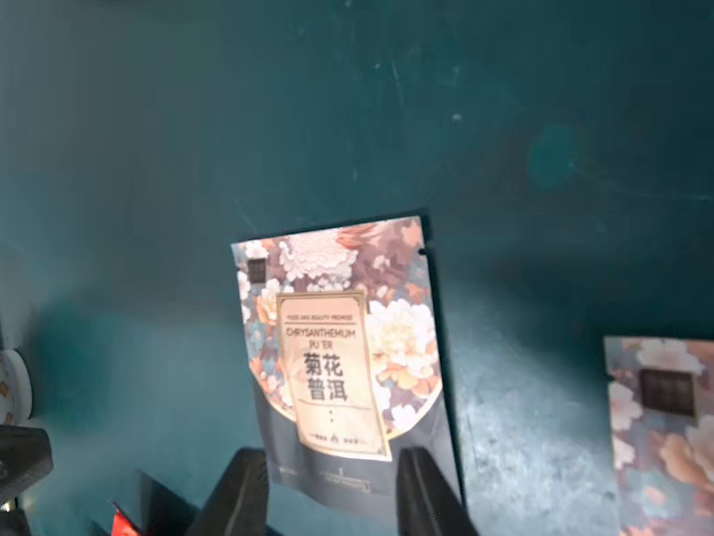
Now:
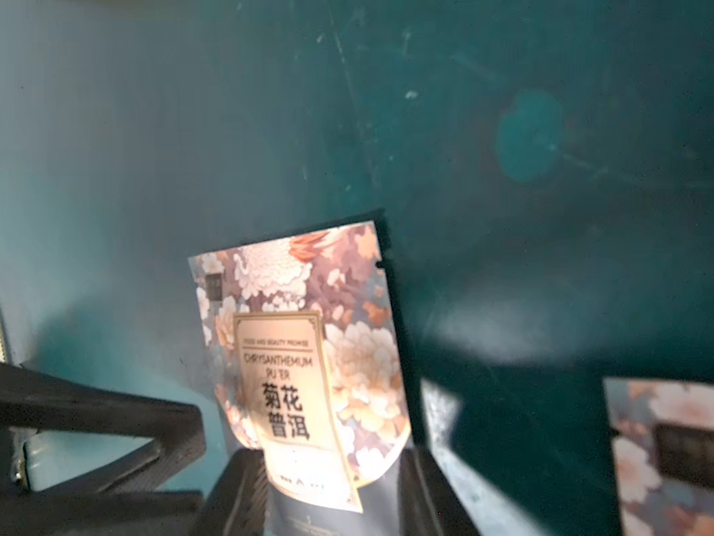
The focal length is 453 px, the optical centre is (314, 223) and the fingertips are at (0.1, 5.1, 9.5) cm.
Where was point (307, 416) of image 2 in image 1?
[347, 380]
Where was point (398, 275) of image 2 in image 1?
[437, 260]
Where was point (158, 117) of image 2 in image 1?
[201, 119]
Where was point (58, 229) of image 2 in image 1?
[73, 218]
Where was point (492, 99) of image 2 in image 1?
[525, 126]
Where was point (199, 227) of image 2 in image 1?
[238, 219]
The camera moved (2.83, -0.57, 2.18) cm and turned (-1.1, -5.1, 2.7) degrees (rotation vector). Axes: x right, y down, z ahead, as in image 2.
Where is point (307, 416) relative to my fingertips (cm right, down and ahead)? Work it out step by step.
In image 1: (347, 380)
Lens distortion: small
With the camera's turn undone = (347, 380) rotated by (1.1, 5.1, -2.7) degrees = (395, 369)
Parallax in x = 395 - 307 = 88 px
Pixels from centre = 395 - 314 = 81 px
Depth = (focal length * move right - pixels from centre * move ahead) / parallax = (453 * 2.83 - 81 * 2.18) / 88 = (1281.99 - 176.58) / 88 = 1105.41 / 88 = 12.6 cm
Right of the camera: about -0.2 cm
Down from the camera: about 5.0 cm
Offset = (right, down, depth) - fingertips = (-0.2, 5.0, 12.6) - (0.1, 5.1, 9.5) = (-0.3, -0.1, 3.1) cm
If I closed now, would that point be between the fingertips? no
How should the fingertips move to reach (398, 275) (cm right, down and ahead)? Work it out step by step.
In image 1: (437, 260)
Lens distortion: small
With the camera's turn undone = (437, 260) rotated by (1.1, 5.1, -2.7) degrees = (483, 245)
Parallax in x = 483 - 398 = 85 px
Pixels from centre = 483 - 314 = 169 px
Depth = (focal length * move right - pixels from centre * move ahead) / parallax = (453 * 2.83 - 169 * 2.18) / 85 = (1281.99 - 368.42) / 85 = 913.57 / 85 = 10.7 cm
Right of the camera = (x - centre x) * depth / focal length = (398 - 314) * 10.7 / 453 = 2.0 cm
Down from the camera = (y - centre y) * depth / focal length = (275 - 223) * 10.7 / 453 = 1.2 cm
Offset = (right, down, depth) - fingertips = (2.0, 1.2, 10.7) - (0.1, 5.1, 9.5) = (1.9, -3.9, 1.2) cm
If I closed now, would that point be between the fingertips? no
